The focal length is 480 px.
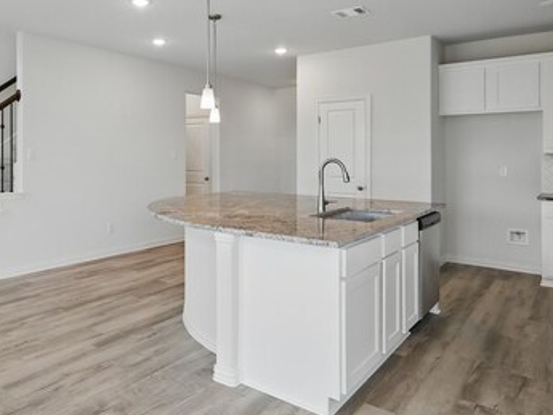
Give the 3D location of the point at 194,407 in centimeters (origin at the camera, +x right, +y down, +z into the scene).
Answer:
(-43, 100, 249)

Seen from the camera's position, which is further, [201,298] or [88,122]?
[88,122]

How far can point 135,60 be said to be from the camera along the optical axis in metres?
5.88

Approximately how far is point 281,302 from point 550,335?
7.38ft

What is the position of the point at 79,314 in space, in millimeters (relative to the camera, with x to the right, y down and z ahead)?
(-1560, 850, 3648)

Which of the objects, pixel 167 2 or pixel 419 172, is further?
pixel 419 172

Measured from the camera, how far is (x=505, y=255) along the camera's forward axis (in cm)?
586

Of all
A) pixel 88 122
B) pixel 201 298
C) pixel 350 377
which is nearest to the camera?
pixel 350 377

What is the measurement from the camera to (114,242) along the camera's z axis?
229 inches

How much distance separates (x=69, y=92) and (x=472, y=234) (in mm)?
4854

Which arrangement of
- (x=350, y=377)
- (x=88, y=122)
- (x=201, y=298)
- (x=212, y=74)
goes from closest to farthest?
(x=350, y=377)
(x=201, y=298)
(x=88, y=122)
(x=212, y=74)

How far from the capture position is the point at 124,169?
5.88 m

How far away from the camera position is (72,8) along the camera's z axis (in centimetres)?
383

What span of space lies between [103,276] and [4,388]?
237 centimetres

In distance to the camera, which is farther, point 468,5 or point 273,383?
point 468,5

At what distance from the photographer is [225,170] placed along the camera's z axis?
7557 millimetres

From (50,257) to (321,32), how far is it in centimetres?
379

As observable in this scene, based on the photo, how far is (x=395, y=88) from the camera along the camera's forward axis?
5511 mm

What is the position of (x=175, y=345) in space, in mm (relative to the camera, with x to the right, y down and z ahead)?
(-688, 911, 3218)

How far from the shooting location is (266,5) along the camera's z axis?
13.2 ft

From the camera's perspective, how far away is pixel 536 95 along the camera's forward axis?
17.1 feet

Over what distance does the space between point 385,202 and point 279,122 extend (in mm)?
5024

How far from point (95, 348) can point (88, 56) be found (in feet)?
11.9
